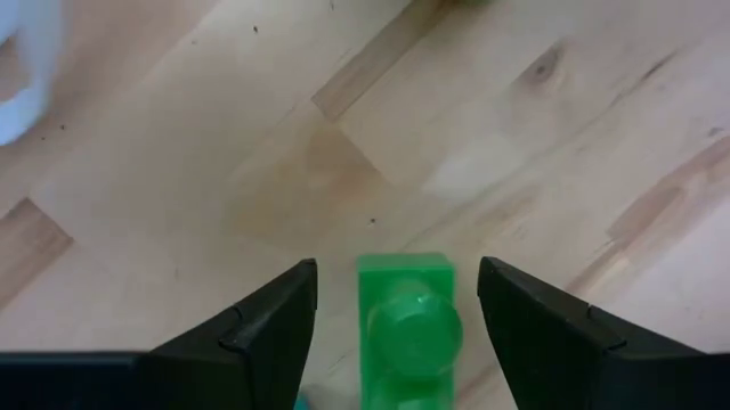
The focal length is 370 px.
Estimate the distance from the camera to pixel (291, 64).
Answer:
12.5 cm
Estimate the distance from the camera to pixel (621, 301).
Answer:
14.0 cm
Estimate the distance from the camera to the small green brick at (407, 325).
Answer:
10.0 cm
